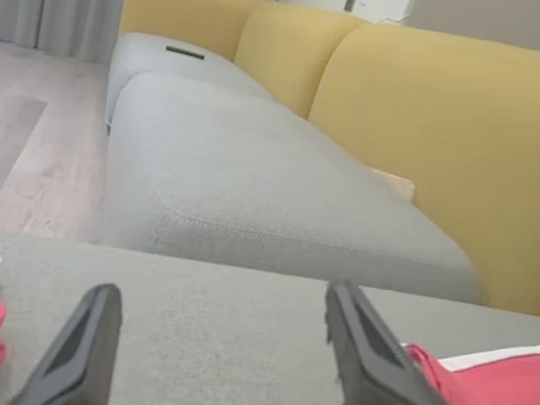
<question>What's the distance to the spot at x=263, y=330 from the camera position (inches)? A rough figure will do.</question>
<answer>15</answer>
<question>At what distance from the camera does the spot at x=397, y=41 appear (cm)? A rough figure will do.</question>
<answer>145</answer>
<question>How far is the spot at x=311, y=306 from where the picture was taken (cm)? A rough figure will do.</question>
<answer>45</answer>
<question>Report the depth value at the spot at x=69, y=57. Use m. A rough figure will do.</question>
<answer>3.60</answer>
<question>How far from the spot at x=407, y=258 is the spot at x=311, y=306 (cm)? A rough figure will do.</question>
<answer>39</answer>
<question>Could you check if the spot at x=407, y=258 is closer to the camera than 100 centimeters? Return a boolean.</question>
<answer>True</answer>
